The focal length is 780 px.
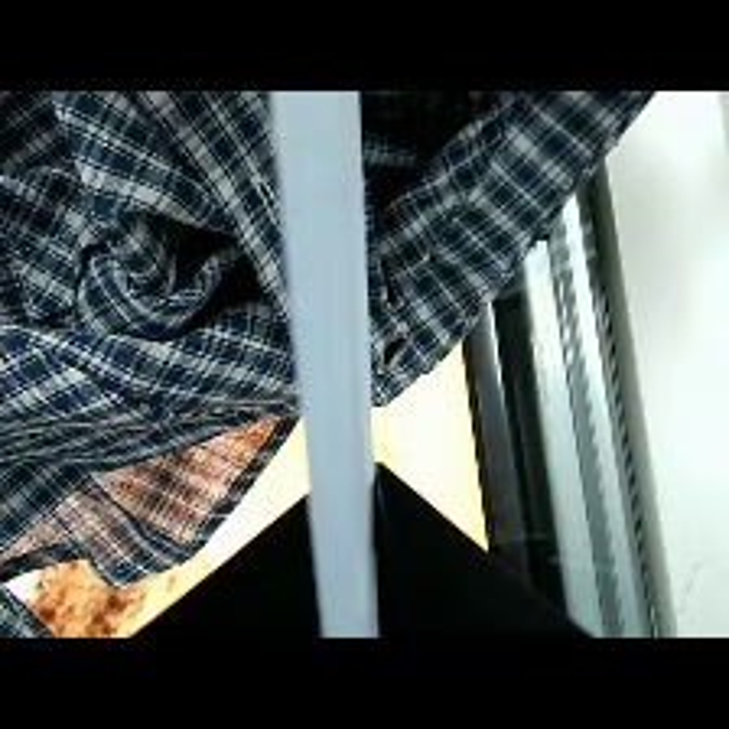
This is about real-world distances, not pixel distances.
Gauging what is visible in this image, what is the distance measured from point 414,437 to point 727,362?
14.4 centimetres

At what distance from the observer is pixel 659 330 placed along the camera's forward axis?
13.59 inches

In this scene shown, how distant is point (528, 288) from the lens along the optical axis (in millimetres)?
342

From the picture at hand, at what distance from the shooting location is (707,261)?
1.144ft

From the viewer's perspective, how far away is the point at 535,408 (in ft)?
1.136

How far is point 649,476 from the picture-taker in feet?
1.138

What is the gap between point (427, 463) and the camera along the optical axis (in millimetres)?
337

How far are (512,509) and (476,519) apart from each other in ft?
0.056

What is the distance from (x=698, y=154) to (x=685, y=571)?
0.186 meters

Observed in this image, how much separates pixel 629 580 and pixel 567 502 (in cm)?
4.5

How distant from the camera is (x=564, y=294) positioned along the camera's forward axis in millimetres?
344

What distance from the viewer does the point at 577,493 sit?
1.144ft

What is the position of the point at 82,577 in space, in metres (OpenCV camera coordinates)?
(-0.105, 0.082, 0.319)

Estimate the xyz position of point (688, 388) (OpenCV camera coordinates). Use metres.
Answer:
(0.154, 0.005, 0.345)

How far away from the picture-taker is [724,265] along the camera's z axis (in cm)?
35.0

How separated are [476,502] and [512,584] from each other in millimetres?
233

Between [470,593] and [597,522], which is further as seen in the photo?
[597,522]

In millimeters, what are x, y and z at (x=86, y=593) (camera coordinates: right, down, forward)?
(-104, 89, 320)

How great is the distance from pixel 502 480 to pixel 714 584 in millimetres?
104
